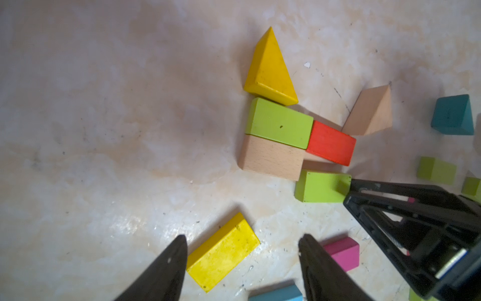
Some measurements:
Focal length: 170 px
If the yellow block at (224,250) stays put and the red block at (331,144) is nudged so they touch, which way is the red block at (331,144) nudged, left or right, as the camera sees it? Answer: Left
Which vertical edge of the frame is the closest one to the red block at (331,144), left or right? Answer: Right
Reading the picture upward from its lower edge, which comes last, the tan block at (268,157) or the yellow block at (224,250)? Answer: The tan block
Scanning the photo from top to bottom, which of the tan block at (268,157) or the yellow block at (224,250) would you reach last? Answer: The yellow block
